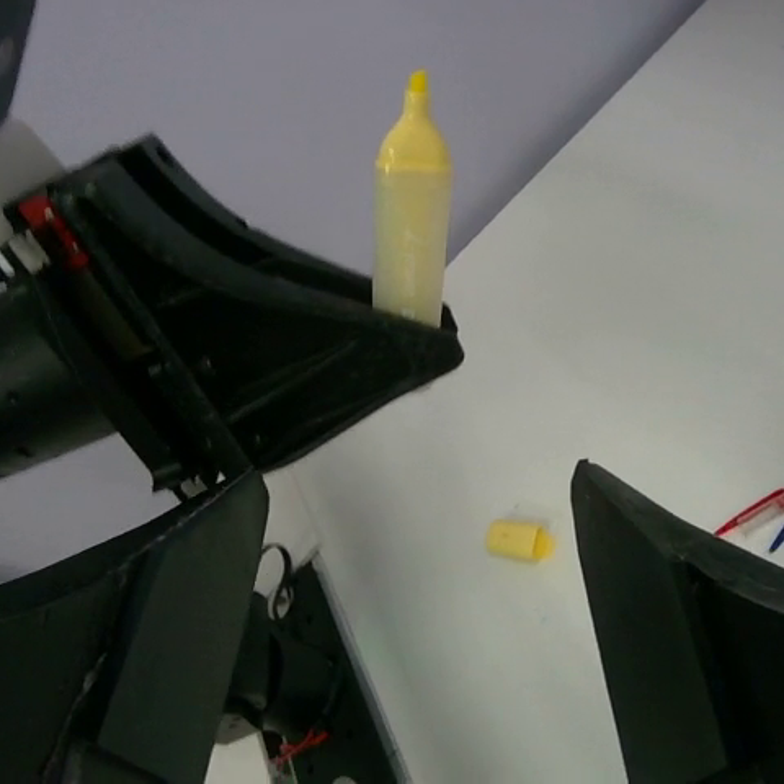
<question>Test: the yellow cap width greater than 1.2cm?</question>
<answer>Yes</answer>
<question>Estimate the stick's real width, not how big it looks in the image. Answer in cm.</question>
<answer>2.3</answer>
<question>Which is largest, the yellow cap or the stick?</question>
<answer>stick</answer>
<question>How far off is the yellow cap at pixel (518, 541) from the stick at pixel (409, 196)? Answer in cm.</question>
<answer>29.0</answer>
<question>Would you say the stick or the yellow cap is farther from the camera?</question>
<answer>yellow cap</answer>
